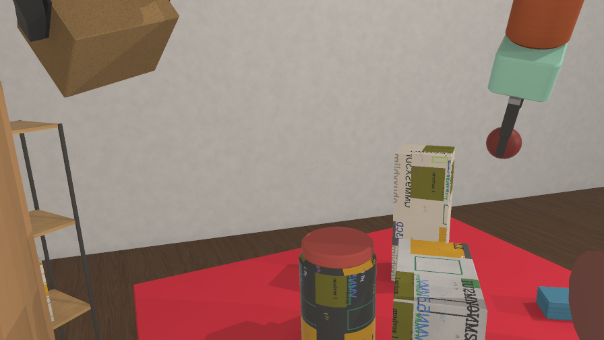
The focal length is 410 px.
The distance from the camera to the ball at (511, 144) is 490 millimetres.
Between the box at (422, 194) and the surface at (354, 77), the greater distance from the camera belongs to the surface at (354, 77).
A straight line from the surface at (603, 279) to the box at (422, 194) would be 341 millimetres long.
Seen from the camera, the surface at (603, 279) lies at a depth of 249 millimetres.
The surface at (48, 241) appears at a camera distance of 2471 millimetres.
Looking at the jar at (338, 285) and the surface at (154, 79), the camera sits closer to the jar at (338, 285).
From the camera's viewpoint, the closer of the surface at (570, 316) and the surface at (578, 254) is the surface at (570, 316).
Looking through the camera, the surface at (87, 1) is about 254 millimetres away.
